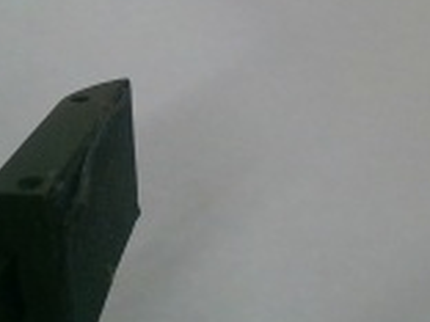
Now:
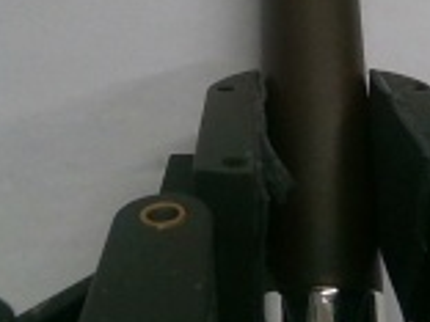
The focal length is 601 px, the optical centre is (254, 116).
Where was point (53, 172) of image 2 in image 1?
out of view
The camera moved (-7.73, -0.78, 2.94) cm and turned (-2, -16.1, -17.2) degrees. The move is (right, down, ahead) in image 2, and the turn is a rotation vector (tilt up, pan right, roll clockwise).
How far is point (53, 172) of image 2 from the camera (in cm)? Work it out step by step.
In image 1: out of view, so can't triangulate
Estimated depth ≈ 10.5 cm
